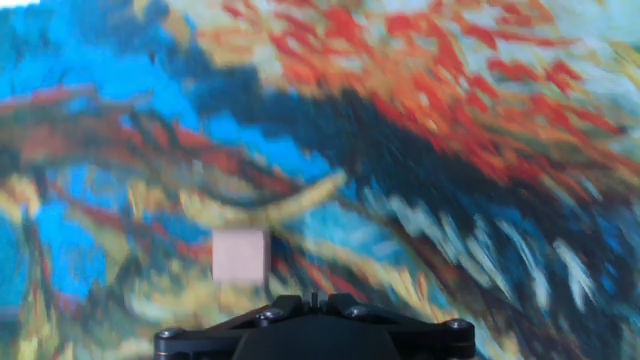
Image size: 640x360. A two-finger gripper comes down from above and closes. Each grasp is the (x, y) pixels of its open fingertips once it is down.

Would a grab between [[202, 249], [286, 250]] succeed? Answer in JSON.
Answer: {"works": true}

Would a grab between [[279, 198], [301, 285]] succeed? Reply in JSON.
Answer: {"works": false, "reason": "slips"}

